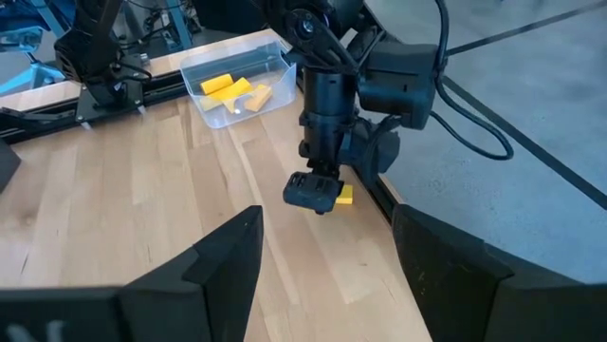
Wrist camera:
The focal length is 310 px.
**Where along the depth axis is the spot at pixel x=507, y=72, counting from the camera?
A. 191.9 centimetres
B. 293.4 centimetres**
A.

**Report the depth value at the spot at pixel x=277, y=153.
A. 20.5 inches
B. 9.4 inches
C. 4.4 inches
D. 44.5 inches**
A.

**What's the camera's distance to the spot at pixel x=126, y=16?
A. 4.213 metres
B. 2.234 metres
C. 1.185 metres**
B.

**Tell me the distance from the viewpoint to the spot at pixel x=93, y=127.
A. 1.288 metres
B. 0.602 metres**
B.

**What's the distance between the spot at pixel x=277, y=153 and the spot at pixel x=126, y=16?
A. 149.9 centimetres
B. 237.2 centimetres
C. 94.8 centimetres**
B.

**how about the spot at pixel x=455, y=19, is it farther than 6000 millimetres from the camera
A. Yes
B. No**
B.

